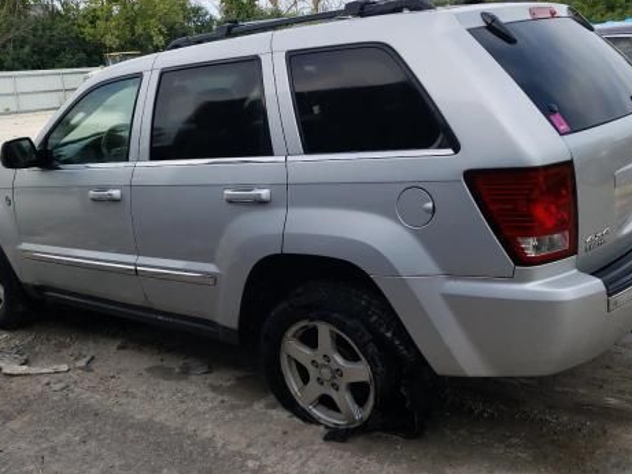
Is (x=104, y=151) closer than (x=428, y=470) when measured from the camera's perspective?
No

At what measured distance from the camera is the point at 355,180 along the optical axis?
9.76ft

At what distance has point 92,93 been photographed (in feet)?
14.1

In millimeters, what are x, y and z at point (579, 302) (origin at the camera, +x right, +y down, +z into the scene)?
(955, 236, 2654)

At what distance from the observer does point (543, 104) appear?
2790 mm

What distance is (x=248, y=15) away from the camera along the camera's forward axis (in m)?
38.5

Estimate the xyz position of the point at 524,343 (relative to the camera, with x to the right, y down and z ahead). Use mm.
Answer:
(775, 395, 2716)

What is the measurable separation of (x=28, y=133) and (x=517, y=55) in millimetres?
21977

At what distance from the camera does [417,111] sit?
9.44 ft

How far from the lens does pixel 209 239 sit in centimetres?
354

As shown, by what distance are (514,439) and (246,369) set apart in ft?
5.42

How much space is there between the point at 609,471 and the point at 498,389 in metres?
0.83

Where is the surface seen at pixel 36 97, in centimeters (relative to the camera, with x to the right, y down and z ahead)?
(-1320, -657, 3359)

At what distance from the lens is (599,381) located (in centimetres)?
376

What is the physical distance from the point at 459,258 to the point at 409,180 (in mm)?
360

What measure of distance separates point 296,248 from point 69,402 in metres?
1.78

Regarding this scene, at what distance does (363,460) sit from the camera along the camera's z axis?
3171mm

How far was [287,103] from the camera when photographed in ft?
10.7

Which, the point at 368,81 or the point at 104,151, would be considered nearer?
the point at 368,81

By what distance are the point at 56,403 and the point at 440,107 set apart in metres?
2.68

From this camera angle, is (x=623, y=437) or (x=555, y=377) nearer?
(x=623, y=437)
